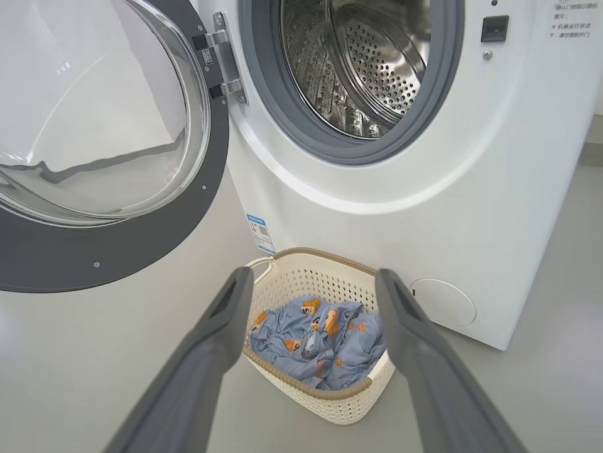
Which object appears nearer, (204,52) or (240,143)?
(204,52)

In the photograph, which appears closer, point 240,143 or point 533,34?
point 533,34

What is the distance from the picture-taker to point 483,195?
0.35 m

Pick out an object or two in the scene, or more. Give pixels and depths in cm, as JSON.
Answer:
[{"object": "basket", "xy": [311, 397], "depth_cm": 37.7}, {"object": "washing machine", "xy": [468, 189], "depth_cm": 35.9}]

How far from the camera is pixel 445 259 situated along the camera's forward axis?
1.443 ft

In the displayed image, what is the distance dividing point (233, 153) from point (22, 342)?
0.67m

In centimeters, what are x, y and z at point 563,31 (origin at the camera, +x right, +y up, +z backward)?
(20.5, 15.2, -23.3)

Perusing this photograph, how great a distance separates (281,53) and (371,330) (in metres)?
0.46

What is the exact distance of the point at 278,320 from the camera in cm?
56.3

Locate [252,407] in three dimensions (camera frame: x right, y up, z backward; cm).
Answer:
(-8.0, -29.1, -50.2)

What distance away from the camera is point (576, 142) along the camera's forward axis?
0.27 meters

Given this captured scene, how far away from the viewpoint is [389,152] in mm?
421

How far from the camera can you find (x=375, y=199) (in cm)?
48.2

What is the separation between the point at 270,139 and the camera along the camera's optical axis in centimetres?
56.2

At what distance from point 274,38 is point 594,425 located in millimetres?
705

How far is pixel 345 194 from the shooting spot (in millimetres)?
519

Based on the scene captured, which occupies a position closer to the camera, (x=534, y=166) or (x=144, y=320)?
(x=534, y=166)

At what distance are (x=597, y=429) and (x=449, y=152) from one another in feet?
1.35
